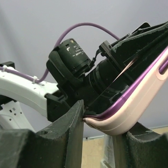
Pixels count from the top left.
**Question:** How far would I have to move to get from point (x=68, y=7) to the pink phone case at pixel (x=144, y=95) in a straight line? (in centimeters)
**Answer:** Roughly 62.3 centimeters

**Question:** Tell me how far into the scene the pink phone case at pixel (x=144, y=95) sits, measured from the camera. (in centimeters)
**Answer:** Roughly 8.0 centimeters

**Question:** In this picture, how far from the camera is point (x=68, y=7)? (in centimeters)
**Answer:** Roughly 61.3 centimeters

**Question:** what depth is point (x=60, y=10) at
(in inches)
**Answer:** Roughly 24.4 inches

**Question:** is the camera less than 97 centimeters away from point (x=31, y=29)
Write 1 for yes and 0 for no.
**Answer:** 1

